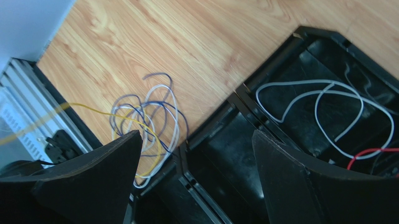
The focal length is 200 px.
camera range to the spot at pixel [205, 204] (millimetres):
255
spatial distance the black tray @ [271, 60] to the spot at pixel [117, 202] (millimetres):
247
the black tray @ [271, 60] vs the spot at pixel [60, 51] nearer camera:
black tray @ [271, 60]
dist the spot at pixel [205, 145] to the spot at pixel [241, 100] (millimetres):
108
nearer item, the spot at pixel [204, 56] vs the spot at pixel [108, 181]:
spot at pixel [108, 181]
the spot at pixel [117, 202] camera depth (millimetres):
105
nearer of the spot at pixel [241, 100] and the spot at pixel [205, 145]:
spot at pixel [241, 100]
direct distance the spot at pixel [108, 181]–the spot at pixel [60, 51] (millimetres):
436
